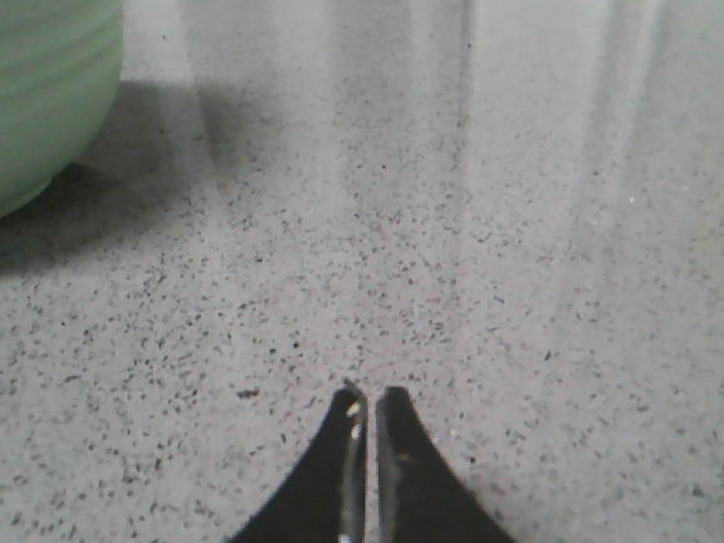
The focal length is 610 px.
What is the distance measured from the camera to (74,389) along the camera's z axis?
0.18 metres

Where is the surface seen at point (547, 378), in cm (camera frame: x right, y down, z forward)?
(5.3, 3.1, 17.8)

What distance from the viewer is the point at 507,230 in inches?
9.41

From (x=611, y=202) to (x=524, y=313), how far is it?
82mm

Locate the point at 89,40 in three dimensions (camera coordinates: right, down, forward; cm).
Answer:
(-9.9, -8.4, 22.5)

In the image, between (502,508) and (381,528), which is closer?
(381,528)

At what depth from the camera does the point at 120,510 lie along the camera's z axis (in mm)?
150

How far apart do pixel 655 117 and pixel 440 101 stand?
11.2 cm

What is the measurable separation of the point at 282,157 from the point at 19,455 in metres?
0.18

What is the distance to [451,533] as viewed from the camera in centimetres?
7.1

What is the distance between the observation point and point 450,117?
32.8cm

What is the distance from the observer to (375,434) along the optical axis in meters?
0.15

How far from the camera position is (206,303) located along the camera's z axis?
8.32 inches

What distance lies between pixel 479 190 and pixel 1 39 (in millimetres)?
182

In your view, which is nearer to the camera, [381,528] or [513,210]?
[381,528]

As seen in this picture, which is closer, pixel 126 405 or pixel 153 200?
pixel 126 405

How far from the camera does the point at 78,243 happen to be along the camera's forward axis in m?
0.24
